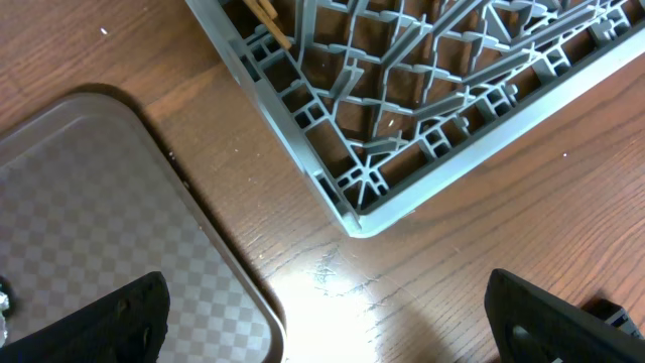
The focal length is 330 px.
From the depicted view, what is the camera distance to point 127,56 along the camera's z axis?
0.929ft

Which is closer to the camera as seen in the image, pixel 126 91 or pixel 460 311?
pixel 126 91

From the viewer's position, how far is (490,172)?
1.014 feet

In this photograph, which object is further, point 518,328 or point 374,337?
point 374,337

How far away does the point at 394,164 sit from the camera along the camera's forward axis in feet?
0.982

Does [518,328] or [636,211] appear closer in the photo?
[518,328]

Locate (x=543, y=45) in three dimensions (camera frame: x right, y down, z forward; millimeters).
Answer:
(207, -124, 299)

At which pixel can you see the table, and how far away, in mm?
(424, 242), 308 mm

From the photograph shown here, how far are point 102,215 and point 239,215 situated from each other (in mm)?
119

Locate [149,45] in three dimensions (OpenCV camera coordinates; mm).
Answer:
(-149, -118, 284)

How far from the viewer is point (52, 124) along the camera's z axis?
0.909 ft

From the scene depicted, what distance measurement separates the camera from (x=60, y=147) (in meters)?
0.280

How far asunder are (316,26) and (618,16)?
0.935 feet

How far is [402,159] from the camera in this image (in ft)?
0.983

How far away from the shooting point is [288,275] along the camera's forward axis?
0.985 feet

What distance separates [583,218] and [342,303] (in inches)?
9.82

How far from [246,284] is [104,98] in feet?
0.669

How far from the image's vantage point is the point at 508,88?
0.978 feet
